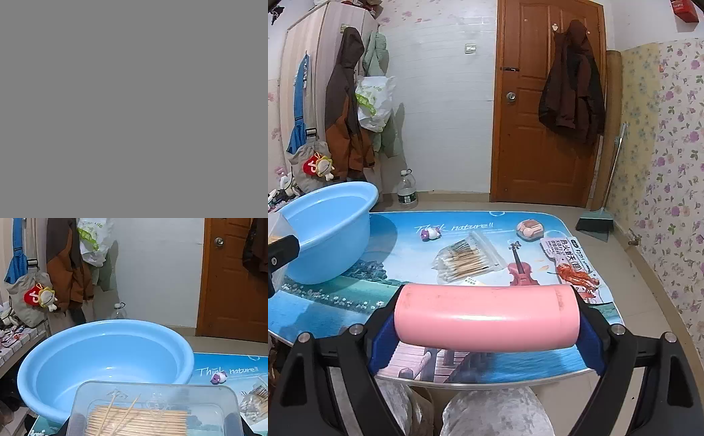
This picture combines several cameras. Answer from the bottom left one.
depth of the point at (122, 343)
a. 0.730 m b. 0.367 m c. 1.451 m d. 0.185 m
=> b
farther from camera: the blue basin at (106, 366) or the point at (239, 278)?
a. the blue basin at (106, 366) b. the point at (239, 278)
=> b
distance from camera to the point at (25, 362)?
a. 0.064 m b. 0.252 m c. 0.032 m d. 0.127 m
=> b
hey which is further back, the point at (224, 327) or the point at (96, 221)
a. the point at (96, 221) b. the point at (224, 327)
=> b
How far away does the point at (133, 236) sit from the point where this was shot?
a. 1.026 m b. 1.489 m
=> b
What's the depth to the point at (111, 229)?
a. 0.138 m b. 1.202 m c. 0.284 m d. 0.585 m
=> b
